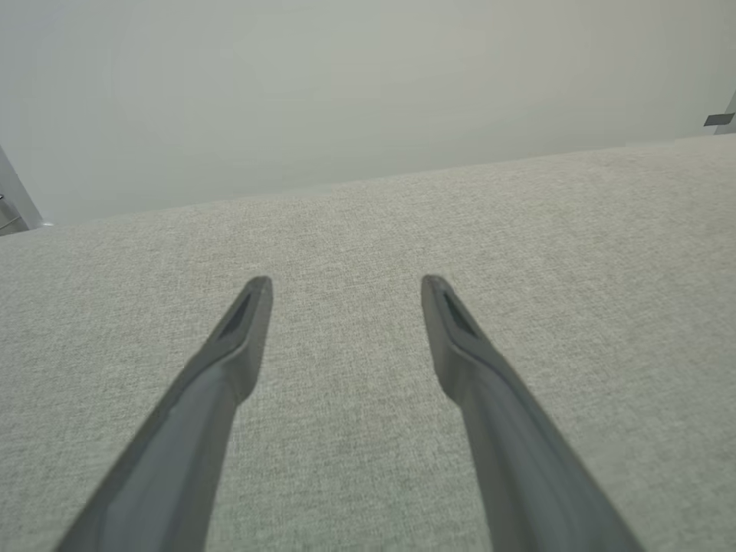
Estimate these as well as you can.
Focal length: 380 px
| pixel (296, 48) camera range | 465 mm |
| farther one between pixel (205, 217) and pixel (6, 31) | pixel (6, 31) |
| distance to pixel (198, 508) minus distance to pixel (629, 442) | -87 mm |
